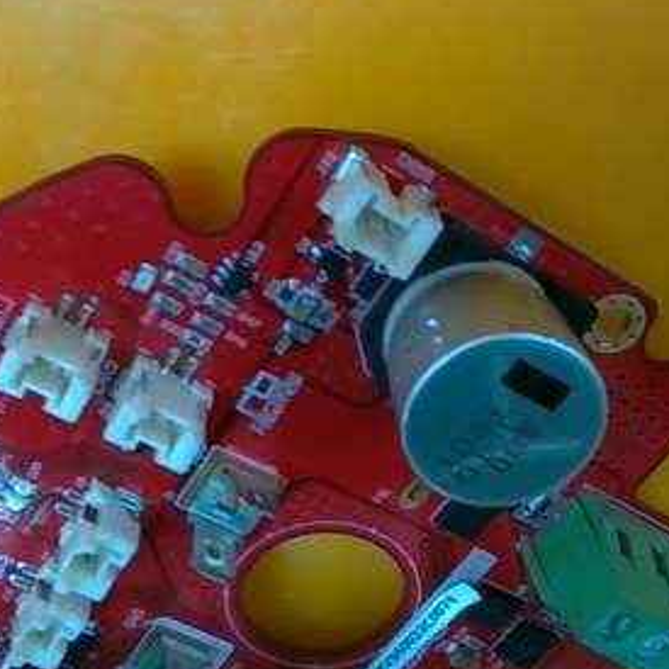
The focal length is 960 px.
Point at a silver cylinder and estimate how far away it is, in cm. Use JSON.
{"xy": [490, 388], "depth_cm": 7.4}
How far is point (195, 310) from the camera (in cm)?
8.7
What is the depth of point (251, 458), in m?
0.094
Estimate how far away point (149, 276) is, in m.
0.085
